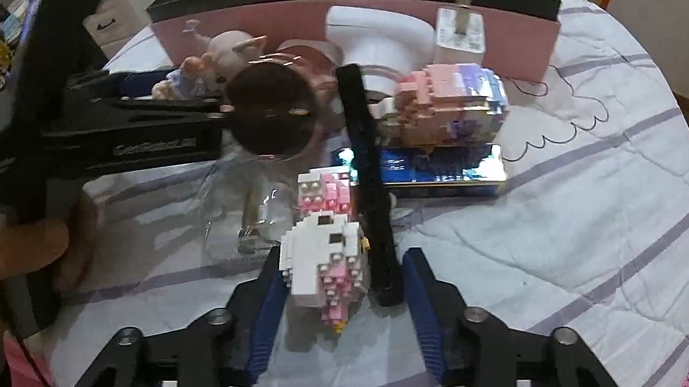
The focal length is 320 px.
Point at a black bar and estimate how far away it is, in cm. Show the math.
Position in the image: (370, 184)
Opposite edges: (350, 64), (390, 306)
Size in the image = √((390 − 350)² + (306 − 64)²) = 245 px
Actual size ≈ 9.2 cm
Distance = focal length × actual size / size in the image = 320 × 9.2 / 245 = 12.0 cm
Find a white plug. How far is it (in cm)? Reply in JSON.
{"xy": [459, 34], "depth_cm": 13.2}
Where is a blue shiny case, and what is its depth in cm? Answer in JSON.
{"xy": [442, 170], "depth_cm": 13.5}
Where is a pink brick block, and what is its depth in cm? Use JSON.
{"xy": [449, 101], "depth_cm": 11.6}
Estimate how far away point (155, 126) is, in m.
0.112
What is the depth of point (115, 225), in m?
0.156
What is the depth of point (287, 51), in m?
0.158
